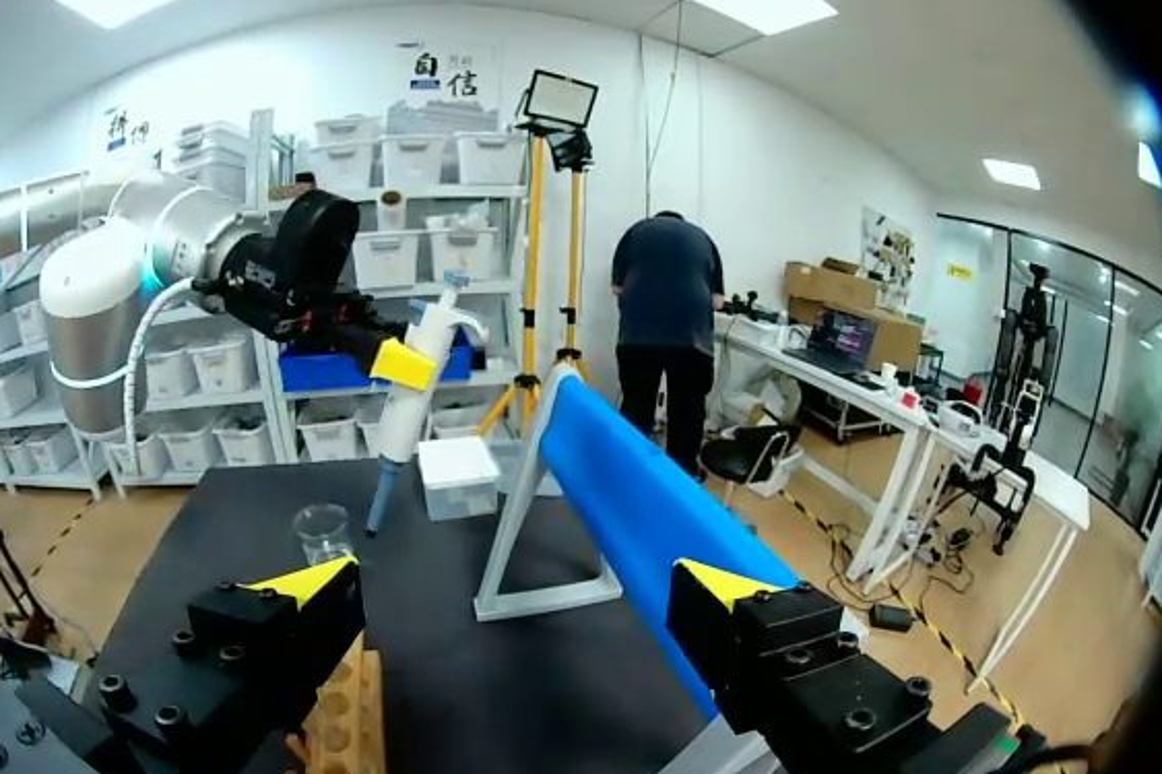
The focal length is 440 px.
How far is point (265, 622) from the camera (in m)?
0.058
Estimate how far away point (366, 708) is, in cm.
27.4
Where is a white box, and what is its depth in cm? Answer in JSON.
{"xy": [457, 467], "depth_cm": 61.0}
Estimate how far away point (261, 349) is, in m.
1.658
